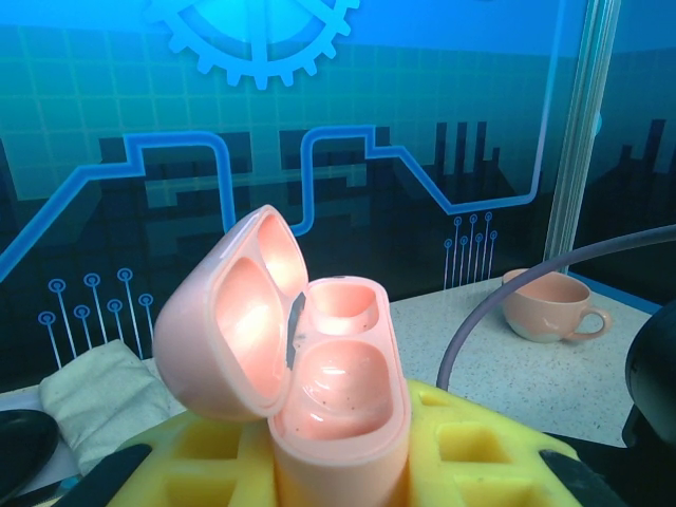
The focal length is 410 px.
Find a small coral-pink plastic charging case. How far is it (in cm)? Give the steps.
Position in the image: (336, 409)
Endpoints: (201, 262), (404, 472)
Apparent span = sqrt((404 - 201)**2 + (472 - 262)**2) = 292 px
Physical span ~ 4.2 cm
Depth = focal length * physical span / apparent span = 410 * 4.2 / 292 = 5.9 cm
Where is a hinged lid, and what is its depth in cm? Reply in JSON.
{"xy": [219, 345], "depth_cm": 4.9}
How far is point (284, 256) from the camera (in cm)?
9.7
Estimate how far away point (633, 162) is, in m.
0.713
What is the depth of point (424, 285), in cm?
74.6
